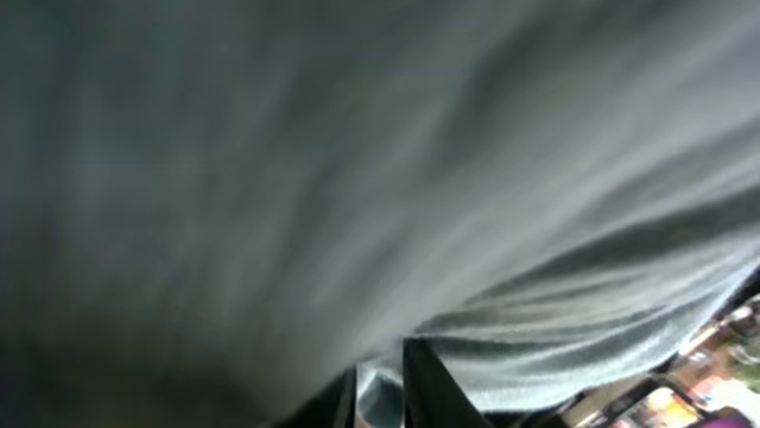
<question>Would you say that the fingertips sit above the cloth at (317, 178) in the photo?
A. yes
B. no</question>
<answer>B.</answer>
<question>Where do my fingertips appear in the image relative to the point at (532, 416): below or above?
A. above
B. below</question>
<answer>A.</answer>
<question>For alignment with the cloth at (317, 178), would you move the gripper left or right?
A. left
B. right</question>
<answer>A.</answer>
